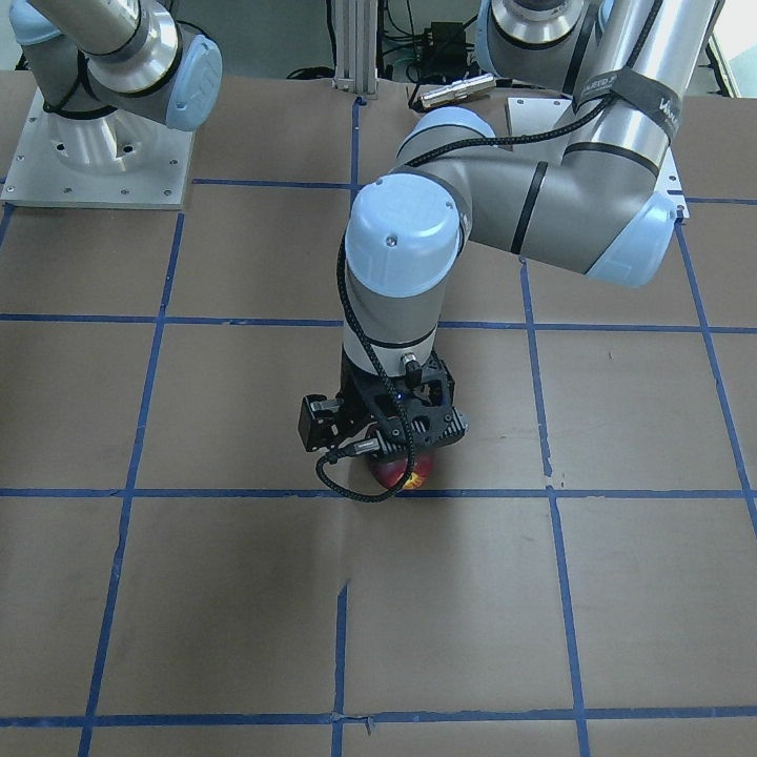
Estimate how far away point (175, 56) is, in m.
0.86
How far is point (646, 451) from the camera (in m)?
0.90
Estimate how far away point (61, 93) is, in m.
0.95
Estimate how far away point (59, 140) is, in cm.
104.5
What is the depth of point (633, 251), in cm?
55.2
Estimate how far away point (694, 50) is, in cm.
56.5
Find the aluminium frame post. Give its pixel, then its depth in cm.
(356, 21), 108.9 cm
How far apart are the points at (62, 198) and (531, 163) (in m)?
0.77
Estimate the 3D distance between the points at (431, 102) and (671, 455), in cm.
66.2
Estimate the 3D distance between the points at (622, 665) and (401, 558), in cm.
25.9
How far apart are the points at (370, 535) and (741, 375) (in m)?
0.53
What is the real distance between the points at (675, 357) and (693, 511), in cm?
21.5
